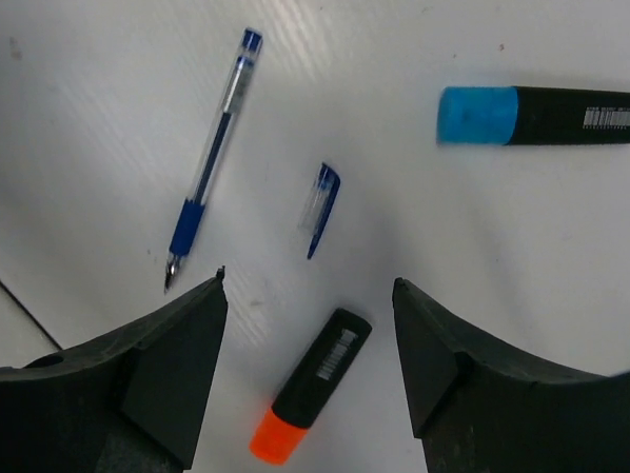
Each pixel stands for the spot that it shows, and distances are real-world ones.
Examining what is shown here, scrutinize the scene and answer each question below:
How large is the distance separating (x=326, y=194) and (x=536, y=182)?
4.39 inches

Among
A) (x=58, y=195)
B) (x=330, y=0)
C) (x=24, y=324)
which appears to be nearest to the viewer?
(x=330, y=0)

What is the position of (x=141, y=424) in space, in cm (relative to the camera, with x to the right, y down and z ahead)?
(-3.5, 3.7, 8.3)

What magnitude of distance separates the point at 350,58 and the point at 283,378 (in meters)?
0.18

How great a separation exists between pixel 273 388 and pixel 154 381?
0.558 ft

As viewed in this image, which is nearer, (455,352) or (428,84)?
(455,352)

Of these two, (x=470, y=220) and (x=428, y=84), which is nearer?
(x=428, y=84)

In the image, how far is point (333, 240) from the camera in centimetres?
21.9

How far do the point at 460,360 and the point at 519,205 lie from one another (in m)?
0.17

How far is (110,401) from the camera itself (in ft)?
0.23

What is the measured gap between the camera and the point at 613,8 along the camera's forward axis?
0.19 metres

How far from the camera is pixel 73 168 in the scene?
201 mm

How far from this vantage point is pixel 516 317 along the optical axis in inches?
9.44

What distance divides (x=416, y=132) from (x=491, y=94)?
0.04 meters

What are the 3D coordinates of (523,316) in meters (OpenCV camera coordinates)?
(0.123, 0.047, 0.240)

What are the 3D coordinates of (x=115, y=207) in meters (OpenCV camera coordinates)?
(-0.100, -0.015, 0.208)

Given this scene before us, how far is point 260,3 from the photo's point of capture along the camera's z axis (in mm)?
182

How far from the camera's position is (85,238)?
0.21m

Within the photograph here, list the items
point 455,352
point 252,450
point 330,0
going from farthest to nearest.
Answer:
1. point 252,450
2. point 330,0
3. point 455,352

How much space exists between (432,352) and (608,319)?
0.703 feet

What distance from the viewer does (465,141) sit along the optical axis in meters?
0.20

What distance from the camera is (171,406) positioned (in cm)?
9.8

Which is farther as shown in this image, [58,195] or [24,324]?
[24,324]
